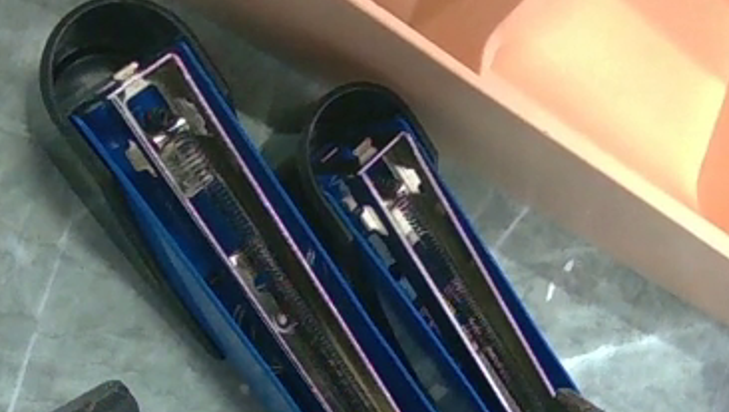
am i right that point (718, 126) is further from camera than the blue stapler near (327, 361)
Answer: yes
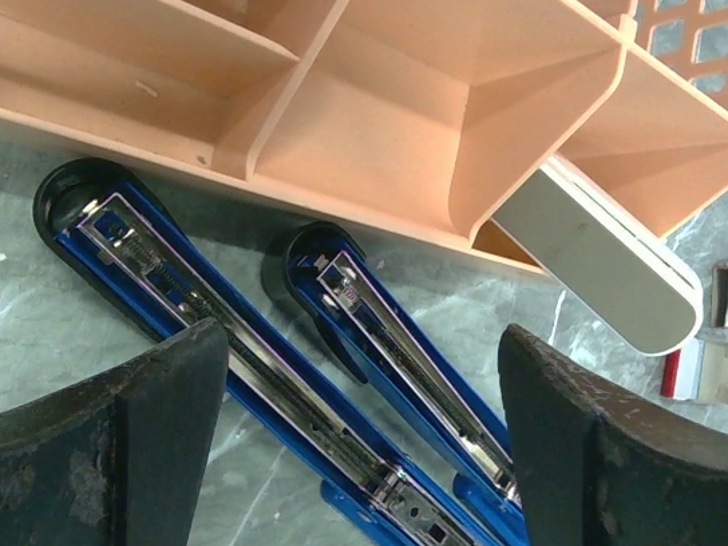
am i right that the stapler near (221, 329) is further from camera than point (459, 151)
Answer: no
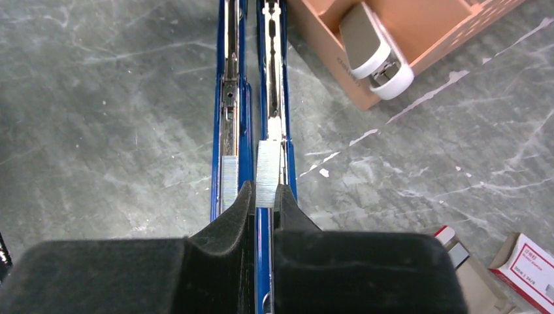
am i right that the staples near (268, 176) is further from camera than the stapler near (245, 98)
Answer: no
